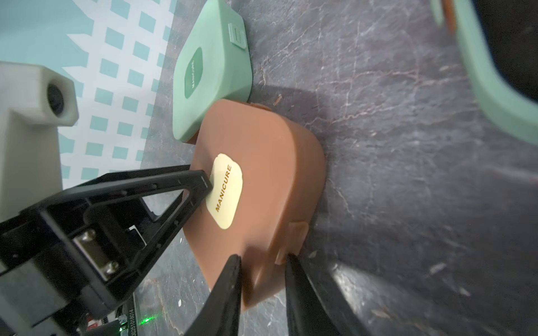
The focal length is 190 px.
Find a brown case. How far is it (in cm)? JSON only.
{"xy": [275, 149], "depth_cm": 9.5}
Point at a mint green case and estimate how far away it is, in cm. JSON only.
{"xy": [213, 69], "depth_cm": 15.3}
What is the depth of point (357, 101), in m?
0.093
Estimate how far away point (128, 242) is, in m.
0.116
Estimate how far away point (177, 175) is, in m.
0.131
